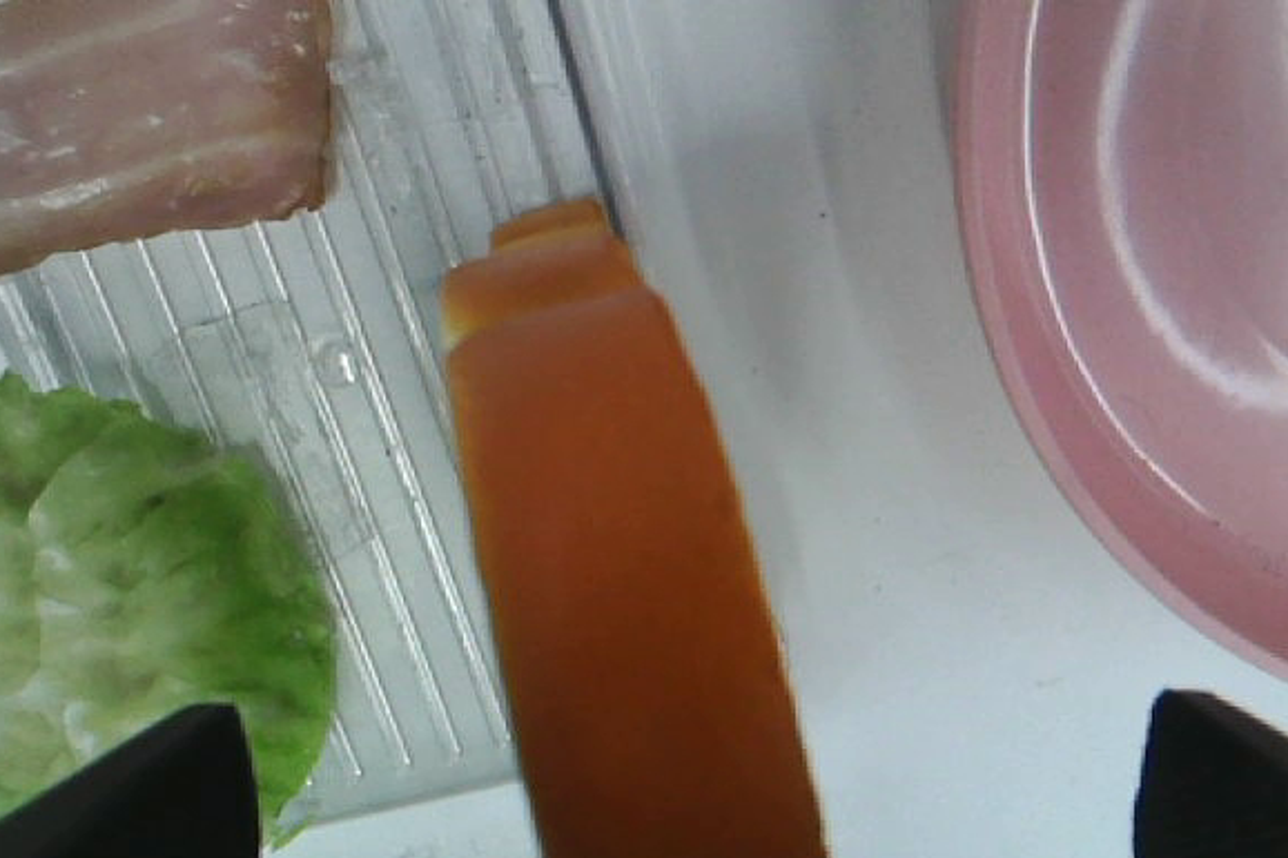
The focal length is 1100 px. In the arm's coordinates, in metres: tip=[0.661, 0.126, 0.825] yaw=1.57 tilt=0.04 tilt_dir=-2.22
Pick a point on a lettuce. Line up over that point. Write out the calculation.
Lettuce: pixel (152, 578)
Spot straight below the gripper: (704, 491)
Offset right in the picture: about -0.101 m
Offset up in the picture: about -0.015 m
Picture right, in the arm's axes = (cos(yaw), sin(yaw)) = (cos(1.57), sin(1.57)) = (0.001, 1.000)
Picture up, in the arm's axes = (-sin(yaw), cos(yaw)) = (-1.000, 0.001)
Move = offset right * picture right + offset up * picture up = -0.101 * (0.001, 1.000) + (-0.015) * (-1.000, 0.001) = (0.015, -0.101) m
Target = tip + move = (0.661, 0.126) + (0.015, -0.101) = (0.676, 0.025) m
Length of the move = sqrt(0.015^2 + (-0.101)^2) = 0.102 m
Lined up to begin with (within 0.02 m)? 0.102 >= 0.02, so no
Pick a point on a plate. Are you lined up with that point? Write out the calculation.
Plate: pixel (1186, 168)
Spot straight below the gripper: (704, 491)
Offset right in the picture: about 0.077 m
Offset up in the picture: about 0.061 m
Picture right, in the arm's axes = (cos(yaw), sin(yaw)) = (cos(1.57), sin(1.57)) = (0.001, 1.000)
Picture up, in the arm's axes = (-sin(yaw), cos(yaw)) = (-1.000, 0.001)
Move = offset right * picture right + offset up * picture up = 0.077 * (0.001, 1.000) + 0.061 * (-1.000, 0.001) = (-0.061, 0.077) m
Target = tip + move = (0.661, 0.126) + (-0.061, 0.077) = (0.600, 0.203) m
Length of the move = sqrt((-0.061)^2 + 0.077^2) = 0.098 m
Lined up (within 0.02 m)? 0.098 >= 0.02, so no
